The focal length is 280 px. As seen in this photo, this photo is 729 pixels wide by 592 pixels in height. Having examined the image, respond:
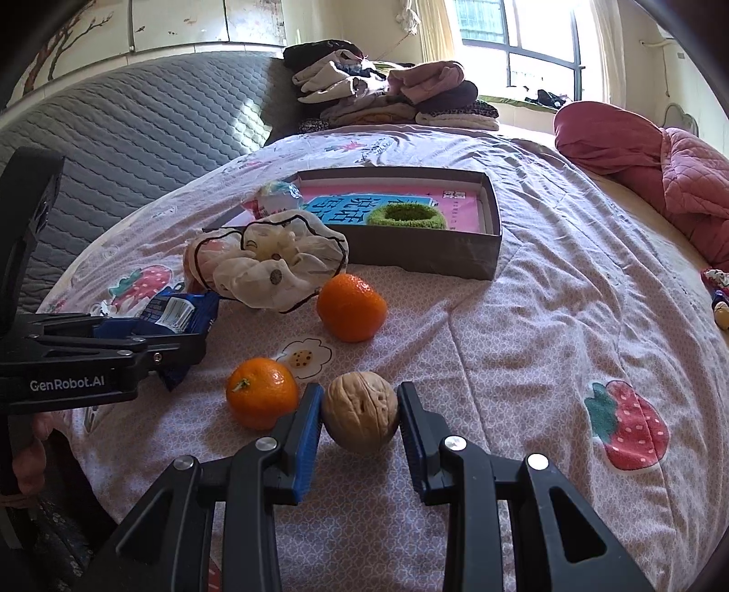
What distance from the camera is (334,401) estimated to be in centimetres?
10.4

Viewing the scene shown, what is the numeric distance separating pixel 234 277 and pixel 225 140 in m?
1.061

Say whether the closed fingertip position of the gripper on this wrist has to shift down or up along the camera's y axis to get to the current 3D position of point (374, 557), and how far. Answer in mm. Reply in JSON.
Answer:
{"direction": "down", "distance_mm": 59}

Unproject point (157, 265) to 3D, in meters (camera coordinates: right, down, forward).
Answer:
(-0.266, -0.069, 0.289)

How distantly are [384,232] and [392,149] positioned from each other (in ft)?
1.646

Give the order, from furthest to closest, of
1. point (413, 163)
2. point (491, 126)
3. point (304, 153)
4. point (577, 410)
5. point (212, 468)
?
point (491, 126) > point (304, 153) > point (413, 163) > point (577, 410) > point (212, 468)

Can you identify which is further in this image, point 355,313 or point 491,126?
point 491,126

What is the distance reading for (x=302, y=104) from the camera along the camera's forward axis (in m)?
1.141

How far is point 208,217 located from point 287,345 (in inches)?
13.64

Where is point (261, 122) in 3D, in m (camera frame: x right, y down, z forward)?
(-0.456, -0.895, 0.983)

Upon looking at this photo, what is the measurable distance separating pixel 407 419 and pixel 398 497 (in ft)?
0.141

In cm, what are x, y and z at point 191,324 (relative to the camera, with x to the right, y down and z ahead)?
(-10.3, 0.3, 14.7)

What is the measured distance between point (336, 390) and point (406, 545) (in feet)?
0.237

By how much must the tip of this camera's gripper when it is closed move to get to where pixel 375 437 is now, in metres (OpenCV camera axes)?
(0.004, 0.008, -0.031)

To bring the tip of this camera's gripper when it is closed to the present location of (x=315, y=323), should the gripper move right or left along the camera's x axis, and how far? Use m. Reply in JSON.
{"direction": "left", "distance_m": 0.031}

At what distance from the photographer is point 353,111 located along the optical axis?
1.105m

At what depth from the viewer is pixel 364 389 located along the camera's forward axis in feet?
0.346

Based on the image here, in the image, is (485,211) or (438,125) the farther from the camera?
(438,125)

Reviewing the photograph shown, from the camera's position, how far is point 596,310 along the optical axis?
0.526 feet

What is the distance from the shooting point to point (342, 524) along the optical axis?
0.093 meters

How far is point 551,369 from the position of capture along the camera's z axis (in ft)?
0.428

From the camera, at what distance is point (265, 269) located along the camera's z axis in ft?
0.532

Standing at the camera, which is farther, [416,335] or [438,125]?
[438,125]

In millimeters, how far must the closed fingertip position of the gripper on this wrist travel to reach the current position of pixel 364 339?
41

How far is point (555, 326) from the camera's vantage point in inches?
6.00

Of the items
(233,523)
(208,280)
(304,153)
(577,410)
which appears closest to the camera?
(233,523)

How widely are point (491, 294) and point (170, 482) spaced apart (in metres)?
0.205
